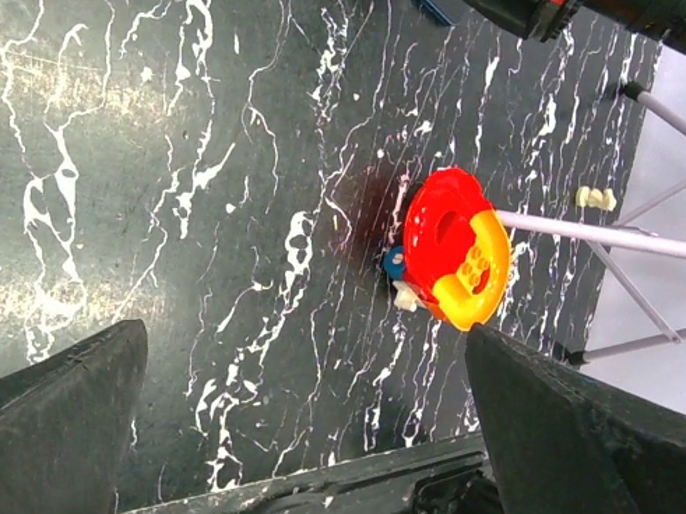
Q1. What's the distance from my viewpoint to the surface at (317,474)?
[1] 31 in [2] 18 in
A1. [2]

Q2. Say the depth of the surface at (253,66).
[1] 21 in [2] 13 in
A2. [2]

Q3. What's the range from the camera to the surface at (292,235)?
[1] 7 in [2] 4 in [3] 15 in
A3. [3]

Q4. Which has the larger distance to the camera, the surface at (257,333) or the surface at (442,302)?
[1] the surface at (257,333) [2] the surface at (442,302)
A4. [2]

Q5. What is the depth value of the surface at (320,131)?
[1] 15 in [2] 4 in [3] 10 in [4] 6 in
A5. [1]

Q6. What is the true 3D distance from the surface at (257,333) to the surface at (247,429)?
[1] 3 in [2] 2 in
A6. [1]

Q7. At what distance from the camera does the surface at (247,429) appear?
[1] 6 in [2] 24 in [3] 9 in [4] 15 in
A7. [4]

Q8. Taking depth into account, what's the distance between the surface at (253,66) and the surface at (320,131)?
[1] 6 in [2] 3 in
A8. [2]

